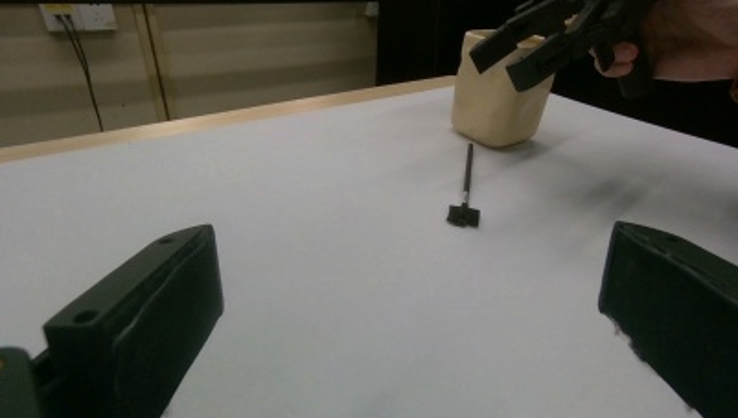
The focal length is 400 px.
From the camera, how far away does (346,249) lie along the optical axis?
0.915 ft

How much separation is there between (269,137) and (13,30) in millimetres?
1137

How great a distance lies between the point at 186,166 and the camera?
1.188 ft

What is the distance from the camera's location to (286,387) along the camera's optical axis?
0.189m

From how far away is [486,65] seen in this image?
35.3 centimetres

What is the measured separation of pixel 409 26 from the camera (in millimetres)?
1420

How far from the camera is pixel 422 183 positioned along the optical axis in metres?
0.366

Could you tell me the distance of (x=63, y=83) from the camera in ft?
3.892

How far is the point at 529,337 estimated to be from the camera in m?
0.224

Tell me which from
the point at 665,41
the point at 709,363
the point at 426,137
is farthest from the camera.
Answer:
the point at 426,137

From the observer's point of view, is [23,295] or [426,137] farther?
[426,137]

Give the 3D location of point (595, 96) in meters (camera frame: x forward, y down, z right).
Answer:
(1.048, -0.296, 0.597)

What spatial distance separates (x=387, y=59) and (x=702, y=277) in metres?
1.530

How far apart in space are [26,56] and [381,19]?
1066 millimetres

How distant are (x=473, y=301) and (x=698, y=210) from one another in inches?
10.54

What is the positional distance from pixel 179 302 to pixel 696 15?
399mm

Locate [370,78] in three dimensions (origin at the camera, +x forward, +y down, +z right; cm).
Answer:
(196.1, -64.0, 0.9)

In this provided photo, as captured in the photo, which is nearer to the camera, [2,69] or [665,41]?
[665,41]

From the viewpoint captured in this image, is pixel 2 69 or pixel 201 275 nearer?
pixel 201 275

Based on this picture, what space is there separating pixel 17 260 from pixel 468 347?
278mm

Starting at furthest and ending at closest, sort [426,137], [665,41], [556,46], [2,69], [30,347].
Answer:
[2,69] > [426,137] > [665,41] > [556,46] > [30,347]

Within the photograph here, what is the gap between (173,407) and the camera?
0.177 metres

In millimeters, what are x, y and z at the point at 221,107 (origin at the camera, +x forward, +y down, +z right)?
(1558, -394, -573)
